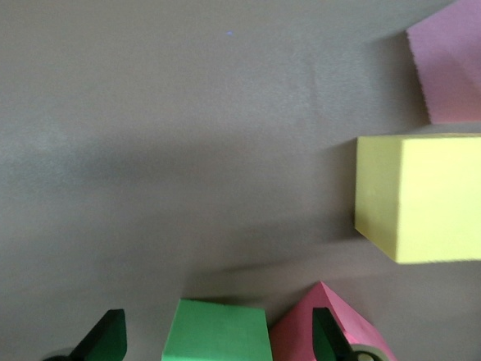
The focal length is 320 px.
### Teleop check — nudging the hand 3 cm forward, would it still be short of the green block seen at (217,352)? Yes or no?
No

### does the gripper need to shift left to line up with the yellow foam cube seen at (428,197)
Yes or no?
No

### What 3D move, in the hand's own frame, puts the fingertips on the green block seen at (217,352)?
Left by 0.2 cm; down by 2.9 cm; forward by 1.1 cm

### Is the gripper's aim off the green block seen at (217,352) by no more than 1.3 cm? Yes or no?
No

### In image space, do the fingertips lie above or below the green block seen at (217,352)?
Above

